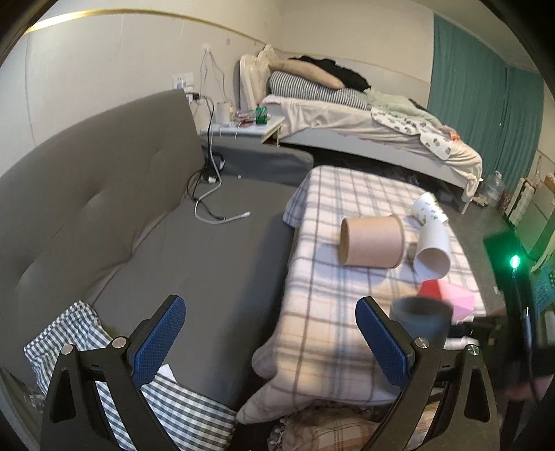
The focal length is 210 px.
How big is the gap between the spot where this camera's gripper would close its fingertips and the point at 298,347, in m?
0.144

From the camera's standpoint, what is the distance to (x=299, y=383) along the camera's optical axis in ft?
0.649

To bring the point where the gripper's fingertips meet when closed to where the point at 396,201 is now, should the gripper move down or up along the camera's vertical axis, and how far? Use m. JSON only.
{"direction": "up", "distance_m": 0.131}

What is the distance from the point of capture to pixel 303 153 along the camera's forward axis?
88.1 cm

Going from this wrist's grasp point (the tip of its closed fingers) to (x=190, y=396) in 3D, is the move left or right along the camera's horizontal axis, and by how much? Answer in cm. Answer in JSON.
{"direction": "left", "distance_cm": 15.4}

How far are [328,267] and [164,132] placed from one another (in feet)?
2.455

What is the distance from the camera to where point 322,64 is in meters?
1.335

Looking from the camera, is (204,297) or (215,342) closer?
(215,342)

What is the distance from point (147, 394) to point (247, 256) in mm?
452

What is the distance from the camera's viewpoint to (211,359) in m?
0.393

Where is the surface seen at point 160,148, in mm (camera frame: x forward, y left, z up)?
(665, 403, 327)

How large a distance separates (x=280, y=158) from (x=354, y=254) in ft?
2.284

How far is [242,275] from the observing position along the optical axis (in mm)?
561

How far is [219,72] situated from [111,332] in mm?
1450

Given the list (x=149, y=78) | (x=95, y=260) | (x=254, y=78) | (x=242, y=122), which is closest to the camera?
(x=95, y=260)

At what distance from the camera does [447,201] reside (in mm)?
1508

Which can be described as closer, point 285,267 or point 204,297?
point 204,297

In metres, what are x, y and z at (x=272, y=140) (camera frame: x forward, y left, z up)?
(1.456, -0.019, 0.712)

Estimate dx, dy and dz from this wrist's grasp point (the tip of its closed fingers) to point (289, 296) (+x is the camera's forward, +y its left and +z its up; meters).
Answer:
(0.157, -0.028, -0.047)

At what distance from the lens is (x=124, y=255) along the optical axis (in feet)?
1.870

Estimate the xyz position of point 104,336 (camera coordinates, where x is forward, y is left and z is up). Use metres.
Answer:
(0.328, 0.364, -0.220)

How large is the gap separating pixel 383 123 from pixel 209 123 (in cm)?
121.7

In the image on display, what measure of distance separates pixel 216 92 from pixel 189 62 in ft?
1.127

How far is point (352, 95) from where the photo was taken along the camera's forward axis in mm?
1353

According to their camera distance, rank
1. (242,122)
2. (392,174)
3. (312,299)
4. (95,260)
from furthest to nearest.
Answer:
(392,174) > (242,122) > (95,260) > (312,299)

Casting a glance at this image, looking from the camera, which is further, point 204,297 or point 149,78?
point 149,78

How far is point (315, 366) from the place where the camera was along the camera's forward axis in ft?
0.693
